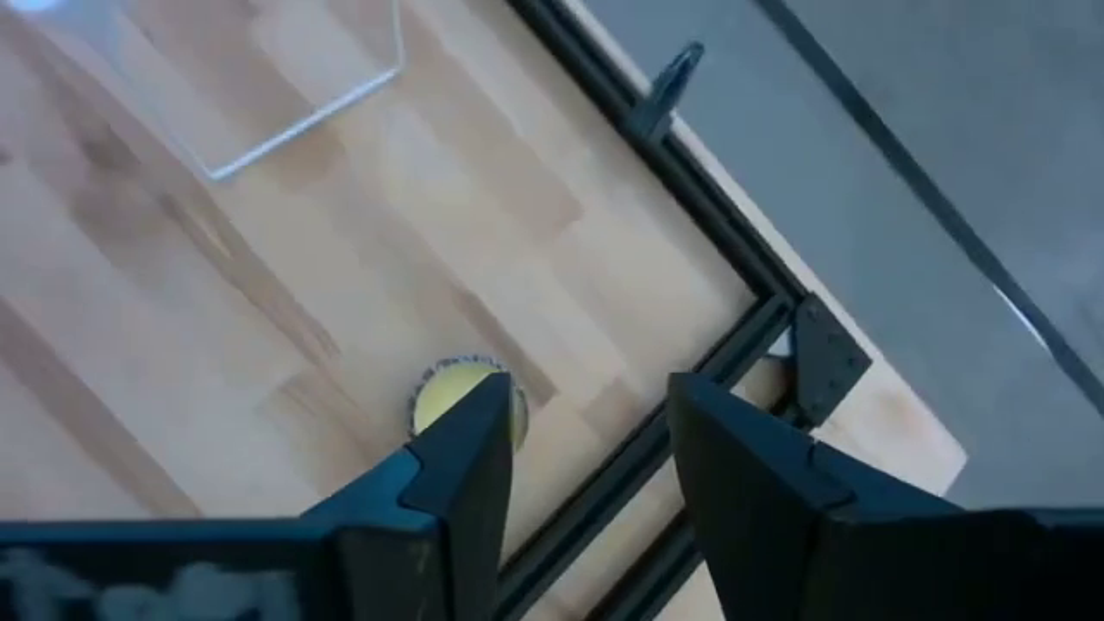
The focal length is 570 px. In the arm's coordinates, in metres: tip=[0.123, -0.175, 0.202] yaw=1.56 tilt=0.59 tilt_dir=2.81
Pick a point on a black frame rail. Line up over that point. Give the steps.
Black frame rail: at (830, 361)
Where the gripper would land: (488, 414)
Offset right in the image: about 0.206 m
Offset up in the image: about 0.033 m
Image right, in the arm's axes = (cos(yaw), sin(yaw)) = (cos(1.56), sin(1.56)) = (0.011, 1.000)
Image up, in the arm's axes = (-sin(yaw), cos(yaw)) = (-1.000, 0.011)
Move = offset right * image right + offset up * image up = 0.206 * (0.011, 1.000) + 0.033 * (-1.000, 0.011) = (-0.031, 0.206) m
Target = tip + move = (0.123, -0.175) + (-0.031, 0.206) = (0.092, 0.031) m
Distance to move = sqrt((-0.031)^2 + 0.206^2) = 0.208 m
Already lined up (within 0.02 m)? 0.208 >= 0.02, so no
